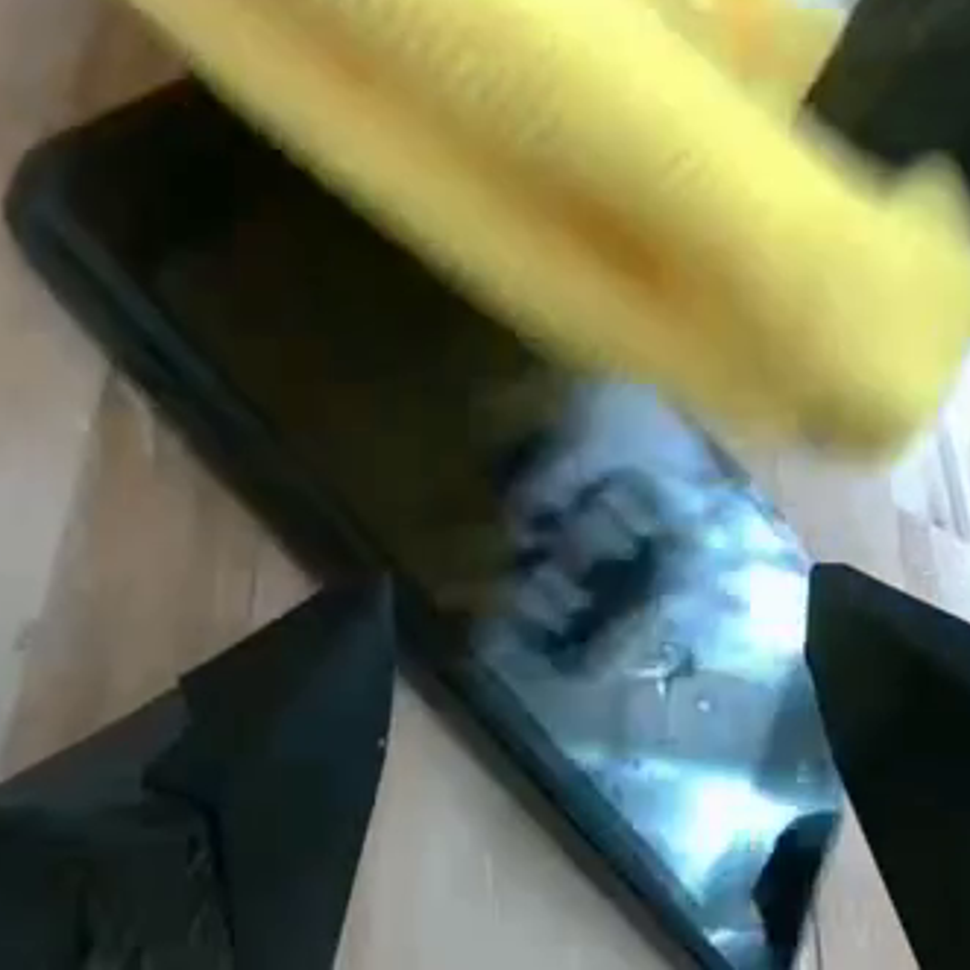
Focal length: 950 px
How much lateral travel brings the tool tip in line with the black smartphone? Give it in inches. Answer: right by 0.5 inches
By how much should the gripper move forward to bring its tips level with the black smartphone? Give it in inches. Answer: about 1.9 inches
